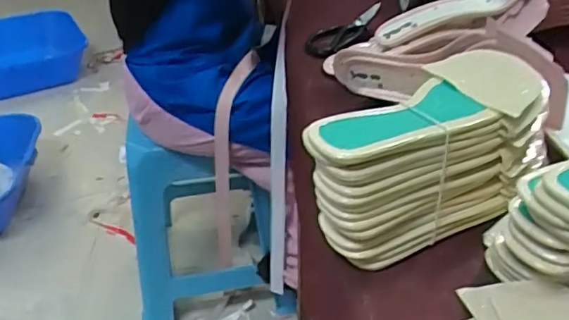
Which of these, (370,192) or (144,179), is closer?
(370,192)

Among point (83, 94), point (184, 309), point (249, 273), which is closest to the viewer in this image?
point (249, 273)

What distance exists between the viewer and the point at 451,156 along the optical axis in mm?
446

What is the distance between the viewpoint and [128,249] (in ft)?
4.891

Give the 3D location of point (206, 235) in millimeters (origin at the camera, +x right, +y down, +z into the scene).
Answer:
(-209, 204, 1491)

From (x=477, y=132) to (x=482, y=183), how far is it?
5.4cm

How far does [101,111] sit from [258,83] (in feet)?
3.887

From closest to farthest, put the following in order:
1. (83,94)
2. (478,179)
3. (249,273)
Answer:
1. (478,179)
2. (249,273)
3. (83,94)

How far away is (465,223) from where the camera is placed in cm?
48.8

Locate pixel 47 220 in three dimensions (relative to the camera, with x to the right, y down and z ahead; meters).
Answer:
(-0.679, 0.175, 1.589)

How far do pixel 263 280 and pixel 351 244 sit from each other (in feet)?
2.568

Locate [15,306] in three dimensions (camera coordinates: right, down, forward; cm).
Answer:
(-64.0, 34.8, 132.1)

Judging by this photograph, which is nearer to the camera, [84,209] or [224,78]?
[224,78]

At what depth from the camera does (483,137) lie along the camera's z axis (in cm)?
45.3

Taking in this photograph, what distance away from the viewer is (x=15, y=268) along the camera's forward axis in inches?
57.79

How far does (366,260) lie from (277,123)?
51.0cm

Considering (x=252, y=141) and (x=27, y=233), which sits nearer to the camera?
(x=252, y=141)

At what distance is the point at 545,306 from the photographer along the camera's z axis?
1.281 feet

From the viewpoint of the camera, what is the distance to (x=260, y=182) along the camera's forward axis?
1049 millimetres

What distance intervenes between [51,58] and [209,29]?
1343 mm

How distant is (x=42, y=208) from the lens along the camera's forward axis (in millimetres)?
1621

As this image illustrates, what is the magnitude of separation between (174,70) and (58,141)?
3.675 feet

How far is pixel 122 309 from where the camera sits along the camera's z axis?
1284 millimetres
